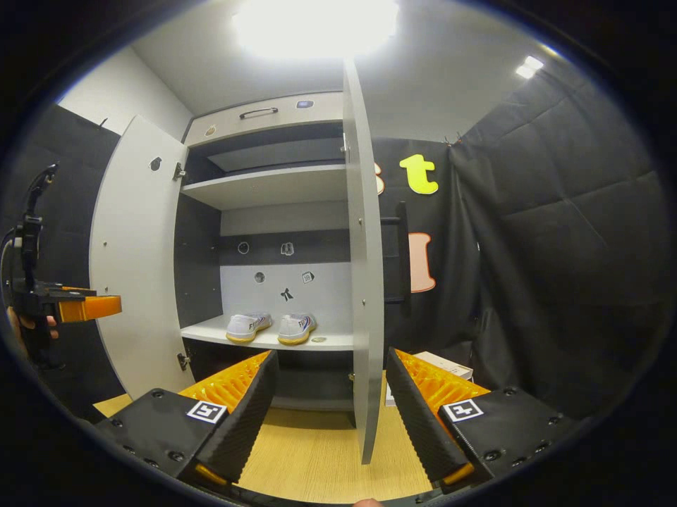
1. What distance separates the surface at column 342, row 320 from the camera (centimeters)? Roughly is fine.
69
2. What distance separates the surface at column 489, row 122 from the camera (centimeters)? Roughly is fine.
67
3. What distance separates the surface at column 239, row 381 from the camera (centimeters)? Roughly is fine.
10
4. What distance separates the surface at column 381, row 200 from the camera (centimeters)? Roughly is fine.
108
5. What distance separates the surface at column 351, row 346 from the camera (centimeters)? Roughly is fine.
46
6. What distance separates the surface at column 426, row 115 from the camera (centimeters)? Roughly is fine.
110
